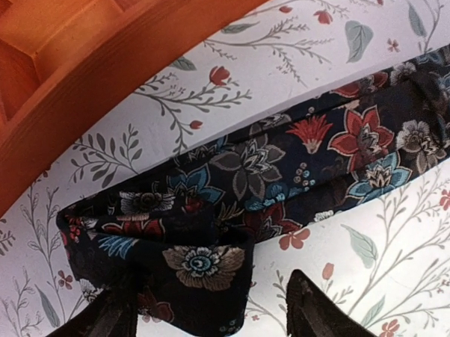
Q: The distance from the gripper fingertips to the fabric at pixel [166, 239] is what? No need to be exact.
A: 3 cm
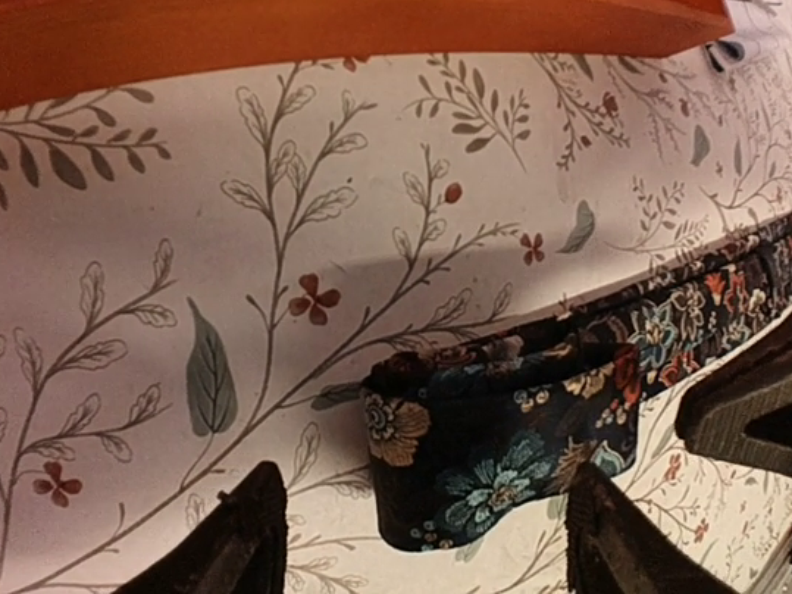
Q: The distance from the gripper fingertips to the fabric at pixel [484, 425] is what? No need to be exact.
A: 2 cm
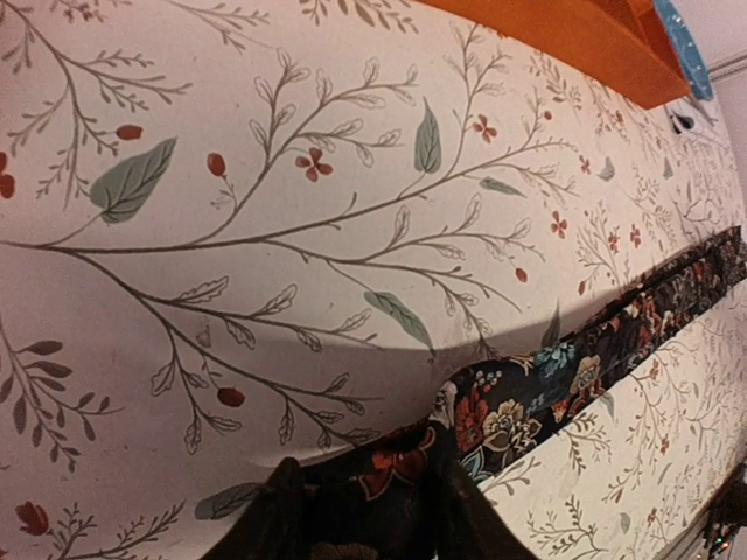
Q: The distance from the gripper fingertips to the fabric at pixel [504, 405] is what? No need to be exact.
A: 7 cm
